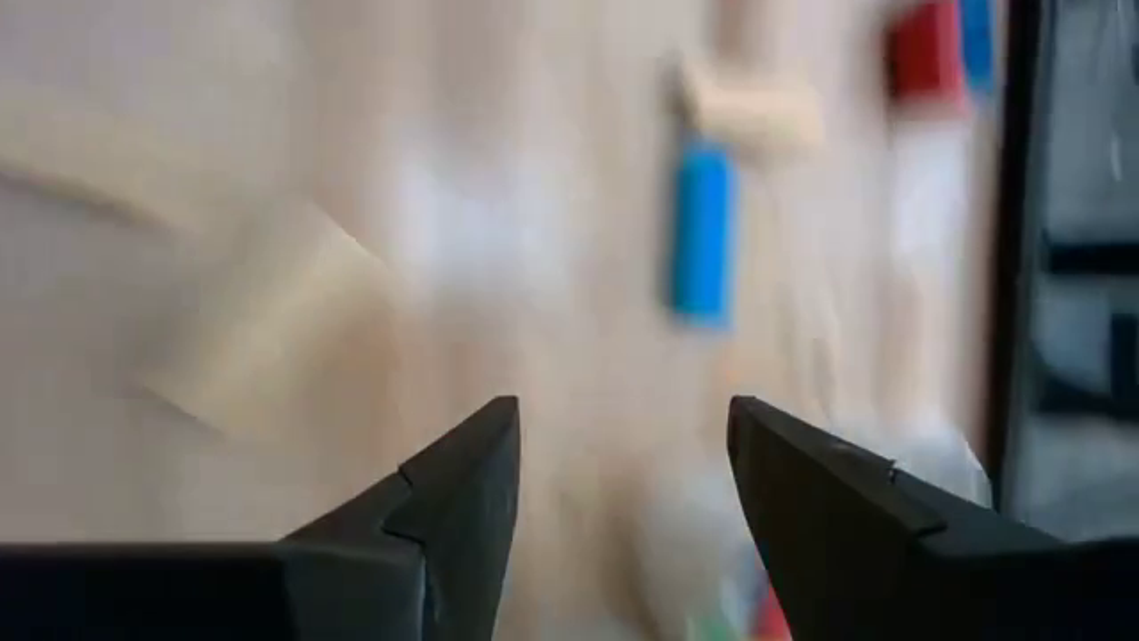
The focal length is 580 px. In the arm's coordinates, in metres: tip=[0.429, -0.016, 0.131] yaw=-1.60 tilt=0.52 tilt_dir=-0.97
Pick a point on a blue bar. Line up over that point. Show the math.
Blue bar: at (703, 232)
Going straight down, the gripper lands at: (465, 350)
Offset right in the image ~ 0.101 m
Offset up in the image ~ 0.049 m
Image right, in the arm's axes = (cos(yaw), sin(yaw)) = (cos(-1.60), sin(-1.60)) = (-0.029, -1.000)
Image up, in the arm's axes = (-sin(yaw), cos(yaw)) = (1.000, -0.029)
Move = offset right * image right + offset up * image up = 0.101 * (-0.029, -1.000) + 0.049 * (1.000, -0.029) = (0.046, -0.102) m
Goal = tip + move = (0.429, -0.016) + (0.046, -0.102) = (0.475, -0.118) m
Length of the move = sqrt(0.046**2 + (-0.102)**2) = 0.112 m
Lined up before the move (within 0.02 m)? 0.112 >= 0.02, so no
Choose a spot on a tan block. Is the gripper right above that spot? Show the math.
Tan block: at (269, 314)
Going straight down, the gripper lands at: (465, 350)
Offset right in the image ~ -0.068 m
Offset up in the image ~ 0.015 m
Image right, in the arm's axes = (cos(yaw), sin(yaw)) = (cos(-1.60), sin(-1.60)) = (-0.029, -1.000)
Image up, in the arm's axes = (-sin(yaw), cos(yaw)) = (1.000, -0.029)
Move = offset right * image right + offset up * image up = -0.068 * (-0.029, -1.000) + 0.015 * (1.000, -0.029) = (0.017, 0.068) m
Goal = tip + move = (0.429, -0.016) + (0.017, 0.068) = (0.446, 0.052) m
Length of the move = sqrt(0.017**2 + 0.068**2) = 0.070 m
Lined up (within 0.02 m)? 0.070 >= 0.02, so no
